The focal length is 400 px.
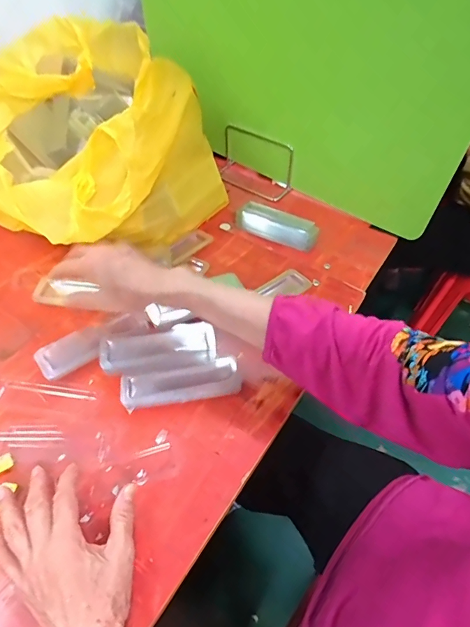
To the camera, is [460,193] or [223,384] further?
[460,193]

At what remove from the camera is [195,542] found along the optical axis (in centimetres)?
37.7

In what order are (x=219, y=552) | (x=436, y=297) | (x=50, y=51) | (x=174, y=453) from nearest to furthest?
(x=174, y=453) < (x=50, y=51) < (x=219, y=552) < (x=436, y=297)

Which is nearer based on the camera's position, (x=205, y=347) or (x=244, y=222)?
(x=205, y=347)

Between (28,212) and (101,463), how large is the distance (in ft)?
1.007

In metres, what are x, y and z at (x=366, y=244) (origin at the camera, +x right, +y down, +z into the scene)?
(0.220, -0.115, 0.682)

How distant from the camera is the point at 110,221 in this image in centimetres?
49.2

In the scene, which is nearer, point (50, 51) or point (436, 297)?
point (50, 51)

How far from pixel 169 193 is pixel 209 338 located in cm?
24.2

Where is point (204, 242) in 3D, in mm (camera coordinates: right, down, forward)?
(-49, -115, 664)

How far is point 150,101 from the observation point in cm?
55.4

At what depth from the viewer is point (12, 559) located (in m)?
0.348

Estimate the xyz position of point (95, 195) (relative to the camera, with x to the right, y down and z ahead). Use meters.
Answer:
(-0.179, -0.150, 0.522)

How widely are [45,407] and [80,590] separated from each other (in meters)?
0.213

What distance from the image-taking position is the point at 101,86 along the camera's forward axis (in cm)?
68.7

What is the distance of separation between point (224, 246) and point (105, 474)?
15.42 inches

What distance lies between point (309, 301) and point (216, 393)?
162 millimetres

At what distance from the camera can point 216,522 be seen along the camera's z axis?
38.9cm

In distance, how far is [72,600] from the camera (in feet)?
1.008

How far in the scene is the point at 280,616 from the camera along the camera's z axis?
877mm

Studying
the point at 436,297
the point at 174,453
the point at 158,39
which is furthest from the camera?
the point at 436,297

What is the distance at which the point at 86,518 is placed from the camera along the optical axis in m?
0.390

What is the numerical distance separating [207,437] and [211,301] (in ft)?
0.507
